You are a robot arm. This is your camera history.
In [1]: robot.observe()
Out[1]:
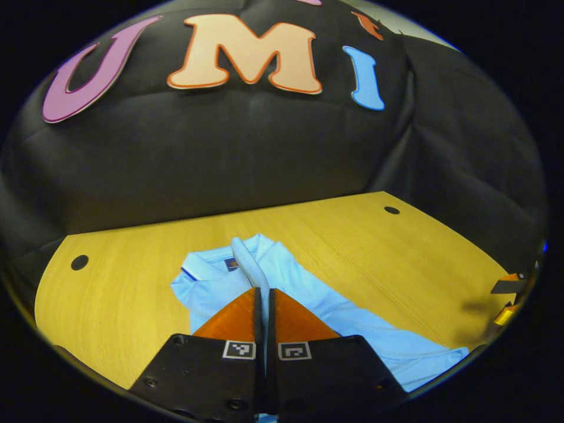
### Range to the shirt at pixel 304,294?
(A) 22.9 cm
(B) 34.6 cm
(A) 22.9 cm

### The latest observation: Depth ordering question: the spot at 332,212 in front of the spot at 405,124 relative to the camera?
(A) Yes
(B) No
(A) Yes

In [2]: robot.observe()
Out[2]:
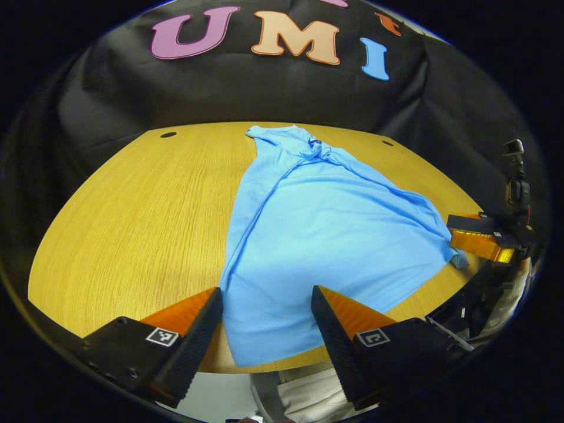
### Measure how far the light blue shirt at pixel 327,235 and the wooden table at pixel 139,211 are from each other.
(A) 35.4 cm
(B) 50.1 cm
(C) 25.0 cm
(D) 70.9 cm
(C) 25.0 cm

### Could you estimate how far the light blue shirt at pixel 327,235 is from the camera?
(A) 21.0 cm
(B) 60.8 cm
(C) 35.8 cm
(A) 21.0 cm

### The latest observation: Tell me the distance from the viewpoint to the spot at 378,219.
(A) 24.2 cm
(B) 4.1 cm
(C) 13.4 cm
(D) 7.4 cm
(A) 24.2 cm

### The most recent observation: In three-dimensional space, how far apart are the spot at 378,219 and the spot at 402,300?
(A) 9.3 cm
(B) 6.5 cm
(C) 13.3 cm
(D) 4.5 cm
(C) 13.3 cm

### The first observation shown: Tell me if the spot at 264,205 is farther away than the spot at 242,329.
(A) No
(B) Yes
(B) Yes

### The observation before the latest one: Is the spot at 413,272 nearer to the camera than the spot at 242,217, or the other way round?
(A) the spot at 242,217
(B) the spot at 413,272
(B) the spot at 413,272

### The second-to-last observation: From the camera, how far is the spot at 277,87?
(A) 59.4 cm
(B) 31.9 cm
(B) 31.9 cm

